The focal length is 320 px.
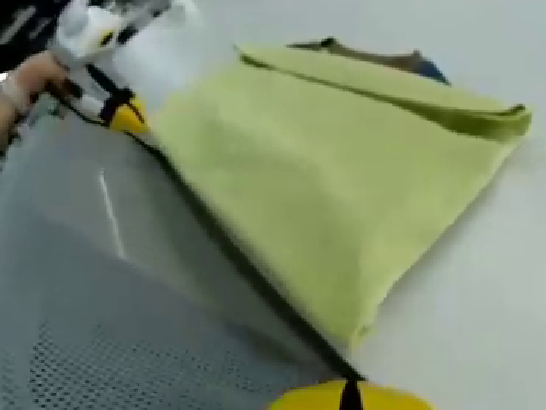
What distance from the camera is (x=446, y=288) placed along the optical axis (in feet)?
0.451

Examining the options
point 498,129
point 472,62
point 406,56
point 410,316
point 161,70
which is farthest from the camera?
point 161,70

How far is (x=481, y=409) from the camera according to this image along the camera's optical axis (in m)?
0.097

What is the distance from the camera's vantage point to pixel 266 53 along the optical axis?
1.197ft

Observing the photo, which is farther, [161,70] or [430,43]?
[161,70]

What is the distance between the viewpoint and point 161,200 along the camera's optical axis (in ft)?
1.020

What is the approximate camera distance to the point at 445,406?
0.107 metres

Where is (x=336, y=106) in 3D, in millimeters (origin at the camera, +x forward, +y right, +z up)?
(247, 48, 80)

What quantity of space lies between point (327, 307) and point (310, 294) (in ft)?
0.042

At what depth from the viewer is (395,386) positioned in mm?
124

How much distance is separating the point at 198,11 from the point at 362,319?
3.492ft

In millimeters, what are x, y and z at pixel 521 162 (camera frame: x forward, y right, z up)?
(150, 145, 31)

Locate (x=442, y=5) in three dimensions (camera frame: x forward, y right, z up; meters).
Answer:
(0.297, 0.183, 0.253)

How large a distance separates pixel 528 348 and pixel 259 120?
25.7 cm

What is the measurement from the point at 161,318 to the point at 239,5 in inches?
28.29

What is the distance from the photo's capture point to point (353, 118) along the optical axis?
22.8cm

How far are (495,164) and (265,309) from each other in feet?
0.529

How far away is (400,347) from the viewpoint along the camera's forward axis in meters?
0.134

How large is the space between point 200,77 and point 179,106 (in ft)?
0.300

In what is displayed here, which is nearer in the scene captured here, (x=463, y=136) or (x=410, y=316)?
(x=410, y=316)

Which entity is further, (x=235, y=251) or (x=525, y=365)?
(x=235, y=251)

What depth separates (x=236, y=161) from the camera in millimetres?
257

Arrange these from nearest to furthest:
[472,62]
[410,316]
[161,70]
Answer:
[410,316] < [472,62] < [161,70]
